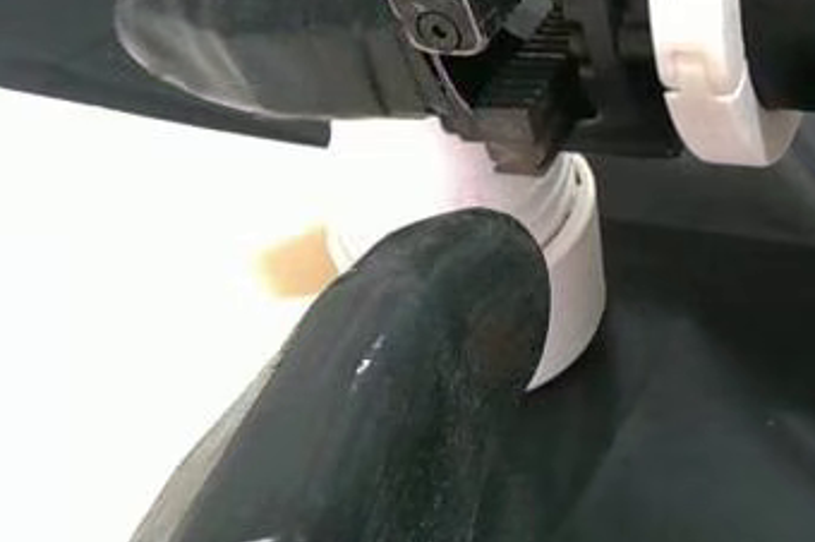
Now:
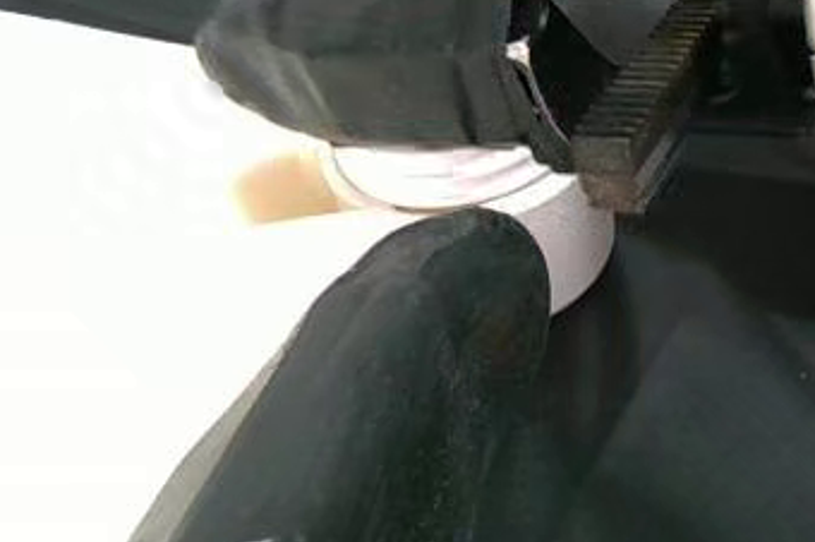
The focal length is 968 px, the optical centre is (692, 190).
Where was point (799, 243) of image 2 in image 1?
[769, 297]
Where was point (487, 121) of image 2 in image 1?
moved
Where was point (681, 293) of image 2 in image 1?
[658, 346]
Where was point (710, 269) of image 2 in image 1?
[685, 323]
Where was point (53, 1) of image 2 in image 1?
[87, 78]
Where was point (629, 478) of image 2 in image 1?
[603, 521]
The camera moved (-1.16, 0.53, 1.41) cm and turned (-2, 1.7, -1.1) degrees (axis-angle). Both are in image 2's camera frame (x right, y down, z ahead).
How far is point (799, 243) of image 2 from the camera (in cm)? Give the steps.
Match in image 1: (769, 297)
Lens distortion: small
With the camera's turn undone = (769, 297) rotated by (2, -1.7, 1.1) degrees = (738, 264)
Disparity in x = 738 - 799 = -61 px
Pixels from centre = 738 - 692 = 46 px
Depth = (focal length * move right - pixels from centre * move ahead) / disparity = (968 * (-1.16) - 46 * 1.41) / (-61) = (-1122.88 - 64.86) / (-61) = -1187.74 / (-61) = 19.5 cm
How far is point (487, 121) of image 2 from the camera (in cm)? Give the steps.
Match in image 1: it moved, so can't triangulate
Estimated depth ≈ 14.4 cm
